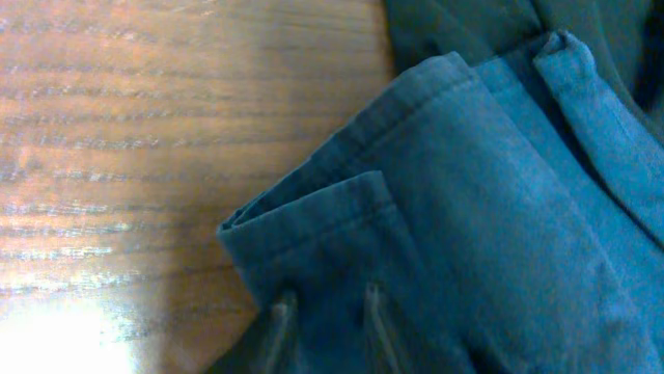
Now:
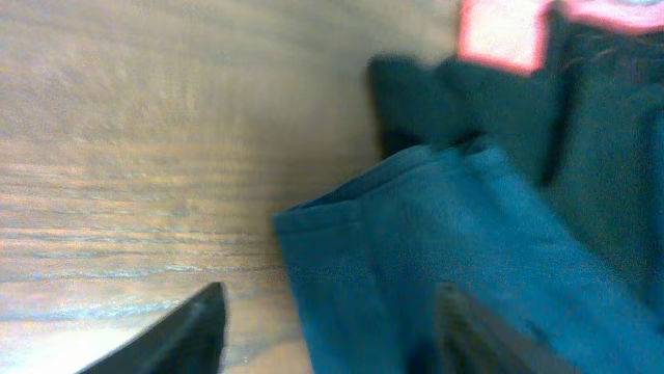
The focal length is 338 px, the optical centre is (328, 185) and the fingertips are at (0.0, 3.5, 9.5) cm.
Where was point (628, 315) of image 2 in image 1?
out of view
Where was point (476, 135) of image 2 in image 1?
[539, 33]
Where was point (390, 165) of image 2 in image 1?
[402, 91]
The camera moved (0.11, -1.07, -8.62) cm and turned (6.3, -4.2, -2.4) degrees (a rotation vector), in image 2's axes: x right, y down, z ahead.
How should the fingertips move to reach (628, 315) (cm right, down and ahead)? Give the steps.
Same point in image 1: out of view, so can't triangulate
Depth by eye ≈ 19.4 cm
Right of the camera ≈ 17.4 cm
Down from the camera ≈ 7.5 cm
From the fingertips = (right, down, depth) - fingertips = (17.4, 7.5, 19.4) - (0.0, 3.5, 9.5) = (17.4, 4.0, 9.9) cm
Between the fingers? no
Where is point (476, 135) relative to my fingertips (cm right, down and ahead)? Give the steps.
Same point in image 1: (539, 33)
Lens distortion: small
Corrected for the turn = (539, 33) rotated by (-6.3, 4.2, 2.4) degrees = (571, 79)
Shift in x = 571 - 476 = 95 px
Pixels from centre = 571 - 328 = 243 px
Depth = (focal length * move right - pixels from centre * move ahead) / shift = (338 * 0.11 - 243 * (-8.62)) / 95 = (37.18 - (-2094.66)) / 95 = 2131.84 / 95 = 22.4 cm
Right of the camera = (x - centre x) * depth / focal length = (476 - 328) * 22.4 / 338 = 9.8 cm
Down from the camera = (y - centre y) * depth / focal length = (135 - 185) * 22.4 / 338 = -3.3 cm
From the fingertips = (right, down, depth) - fingertips = (9.8, -3.3, 22.4) - (0.0, 3.5, 9.5) = (9.8, -6.8, 12.9) cm
Between the fingers? no
